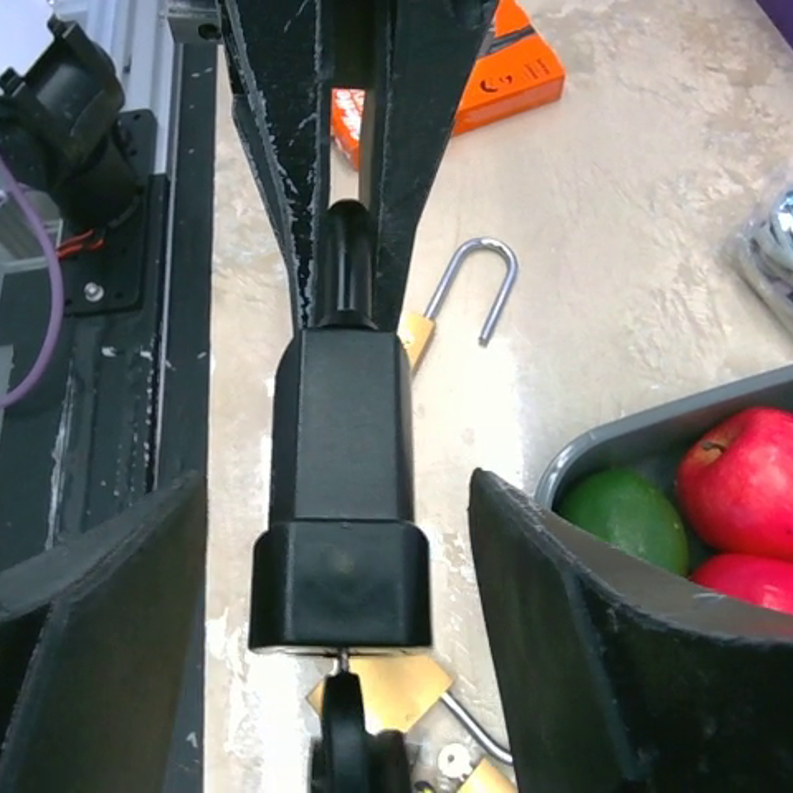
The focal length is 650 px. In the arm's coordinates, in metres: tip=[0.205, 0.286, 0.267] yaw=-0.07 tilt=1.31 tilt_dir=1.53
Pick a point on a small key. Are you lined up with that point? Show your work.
Small key: pixel (453, 760)
Going straight down, the gripper lands at: (337, 484)
Gap right in the picture: about 0.027 m
Gap up in the picture: about -0.073 m
Picture right, in the arm's axes = (cos(yaw), sin(yaw)) = (cos(-0.07), sin(-0.07)) = (0.998, -0.070)
Picture up, in the arm's axes = (-sin(yaw), cos(yaw)) = (0.070, 0.998)
Move = gap right * picture right + gap up * picture up = 0.027 * (0.998, -0.070) + (-0.073) * (0.070, 0.998) = (0.022, -0.075) m
Target = tip + move = (0.205, 0.286) + (0.022, -0.075) = (0.227, 0.211) m
Distance to move = sqrt(0.022^2 + (-0.075)^2) = 0.078 m
Lined up (within 0.02 m)? 0.078 >= 0.02, so no
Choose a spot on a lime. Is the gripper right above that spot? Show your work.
Lime: pixel (615, 504)
Going straight down, the gripper lands at: (337, 484)
Gap right in the picture: about 0.115 m
Gap up in the picture: about 0.045 m, after correcting for the viewing angle (in raw pixels, the point is below the landing spot)
Picture right, in the arm's axes = (cos(yaw), sin(yaw)) = (cos(-0.07), sin(-0.07)) = (0.998, -0.070)
Picture up, in the arm's axes = (-sin(yaw), cos(yaw)) = (0.070, 0.998)
Move = gap right * picture right + gap up * picture up = 0.115 * (0.998, -0.070) + 0.045 * (0.070, 0.998) = (0.118, 0.037) m
Target = tip + move = (0.205, 0.286) + (0.118, 0.037) = (0.323, 0.323) m
Distance to move = sqrt(0.118^2 + 0.037^2) = 0.124 m
Lined up (within 0.02 m)? 0.124 >= 0.02, so no
